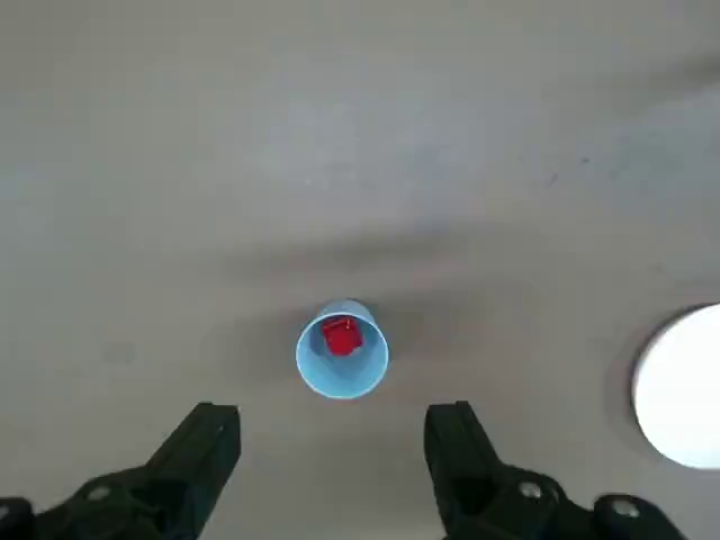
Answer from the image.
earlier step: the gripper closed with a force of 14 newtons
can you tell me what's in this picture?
a light blue cup with a small red block inside sits on a grayish surface, with a round white object at the right edge and two dark gripper fingers at the bottom.

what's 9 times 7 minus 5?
58

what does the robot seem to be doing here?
putting an object in a container, or taking it out

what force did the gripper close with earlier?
14 newtons

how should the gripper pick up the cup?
gently by the sides, keeping it upright

If I'm looking through this camera, how far away is the cup at 343,350? In cm, please. Leave out the unit.
39.3

